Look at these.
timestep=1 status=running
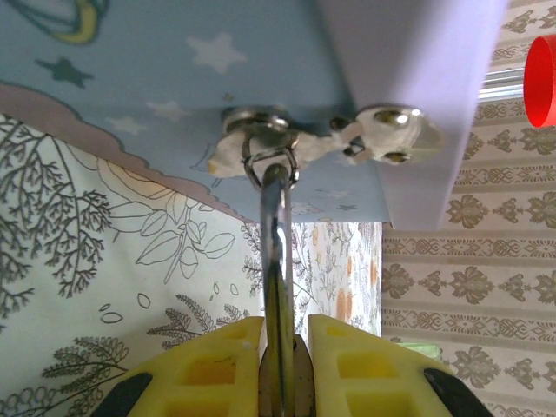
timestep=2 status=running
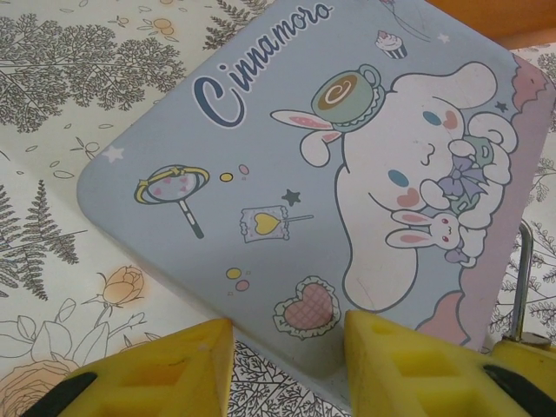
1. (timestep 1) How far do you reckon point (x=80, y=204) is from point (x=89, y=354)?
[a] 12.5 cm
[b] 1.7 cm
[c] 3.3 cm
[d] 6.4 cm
c
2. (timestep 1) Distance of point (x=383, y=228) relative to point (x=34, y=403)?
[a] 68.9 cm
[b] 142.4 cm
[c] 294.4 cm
a
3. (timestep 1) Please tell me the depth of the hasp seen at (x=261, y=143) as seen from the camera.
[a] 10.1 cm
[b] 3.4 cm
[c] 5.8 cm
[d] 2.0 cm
c
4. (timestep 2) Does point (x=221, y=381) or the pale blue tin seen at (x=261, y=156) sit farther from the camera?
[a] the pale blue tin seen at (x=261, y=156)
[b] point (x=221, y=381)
a
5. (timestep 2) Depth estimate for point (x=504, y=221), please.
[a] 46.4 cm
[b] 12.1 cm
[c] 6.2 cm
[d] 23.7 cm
b
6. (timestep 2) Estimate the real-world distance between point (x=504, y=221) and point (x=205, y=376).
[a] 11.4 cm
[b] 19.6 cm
a
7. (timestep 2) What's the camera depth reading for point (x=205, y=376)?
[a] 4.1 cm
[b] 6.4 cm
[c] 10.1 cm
b
